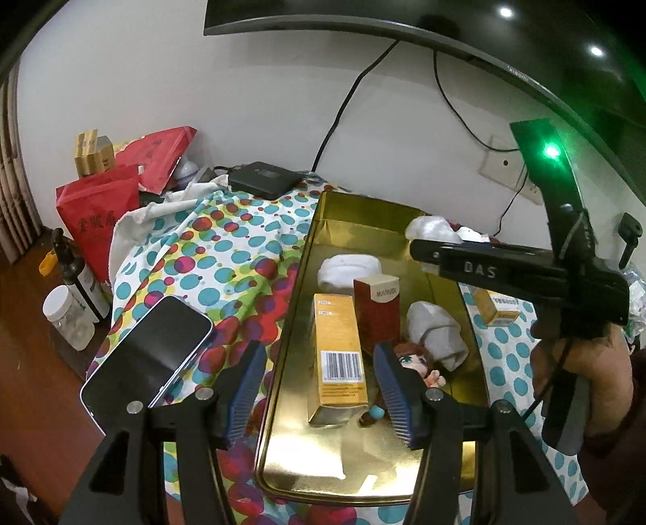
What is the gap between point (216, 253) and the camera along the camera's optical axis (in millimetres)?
291

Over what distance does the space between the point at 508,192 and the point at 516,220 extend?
0.071 metres

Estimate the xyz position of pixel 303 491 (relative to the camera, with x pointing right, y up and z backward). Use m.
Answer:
(-0.011, -0.149, -0.127)

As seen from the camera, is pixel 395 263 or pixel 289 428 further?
pixel 395 263

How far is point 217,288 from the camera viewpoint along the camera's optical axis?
0.826 ft

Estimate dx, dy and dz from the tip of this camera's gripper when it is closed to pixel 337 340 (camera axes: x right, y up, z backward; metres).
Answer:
(0.013, -0.006, -0.030)

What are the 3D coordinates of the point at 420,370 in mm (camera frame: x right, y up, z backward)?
(75, -67, -164)

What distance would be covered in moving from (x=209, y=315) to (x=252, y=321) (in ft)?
0.148

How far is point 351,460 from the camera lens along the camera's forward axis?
5.78 inches

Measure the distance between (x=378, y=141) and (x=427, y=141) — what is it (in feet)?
0.297

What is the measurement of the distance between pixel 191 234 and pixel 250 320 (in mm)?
162

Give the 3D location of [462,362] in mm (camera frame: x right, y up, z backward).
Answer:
(124, -72, -181)

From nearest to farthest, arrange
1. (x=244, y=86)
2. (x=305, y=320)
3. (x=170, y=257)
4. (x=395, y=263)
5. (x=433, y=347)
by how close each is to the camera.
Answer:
(x=433, y=347)
(x=305, y=320)
(x=170, y=257)
(x=395, y=263)
(x=244, y=86)

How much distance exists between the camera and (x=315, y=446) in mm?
153

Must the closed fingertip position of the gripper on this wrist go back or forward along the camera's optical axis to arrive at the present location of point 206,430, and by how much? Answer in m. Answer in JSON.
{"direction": "back", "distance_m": 0.072}

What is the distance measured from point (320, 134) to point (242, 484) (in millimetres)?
504

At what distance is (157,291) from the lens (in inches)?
9.18

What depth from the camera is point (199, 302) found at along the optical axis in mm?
235

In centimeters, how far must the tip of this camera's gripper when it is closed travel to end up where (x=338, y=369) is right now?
2.8

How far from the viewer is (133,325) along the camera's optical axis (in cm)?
19.7

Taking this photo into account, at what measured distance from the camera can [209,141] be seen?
1.486 feet

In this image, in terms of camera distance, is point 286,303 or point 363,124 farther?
point 363,124

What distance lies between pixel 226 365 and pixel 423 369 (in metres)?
0.158

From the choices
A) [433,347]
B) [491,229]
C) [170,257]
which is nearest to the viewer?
[433,347]

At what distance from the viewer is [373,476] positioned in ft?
0.453

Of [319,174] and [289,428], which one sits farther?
[319,174]

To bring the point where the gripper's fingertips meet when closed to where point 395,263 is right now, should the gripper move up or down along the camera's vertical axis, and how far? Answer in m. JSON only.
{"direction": "up", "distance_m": 0.056}
